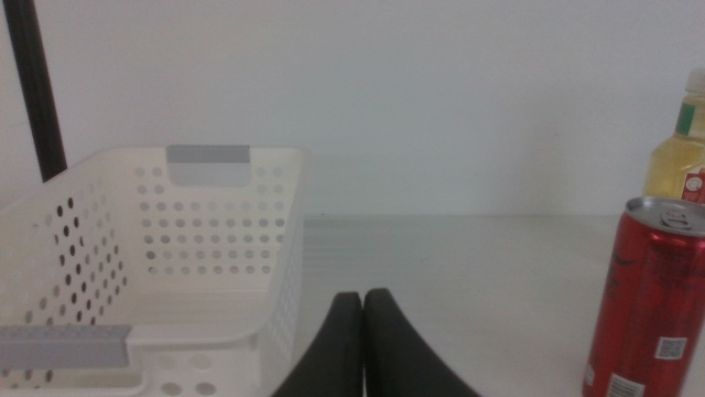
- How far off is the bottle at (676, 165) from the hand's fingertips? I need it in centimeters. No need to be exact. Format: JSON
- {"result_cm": 41}
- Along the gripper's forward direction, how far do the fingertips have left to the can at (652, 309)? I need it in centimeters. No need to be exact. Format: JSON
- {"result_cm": 13}
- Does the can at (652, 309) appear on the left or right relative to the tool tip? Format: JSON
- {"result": "right"}
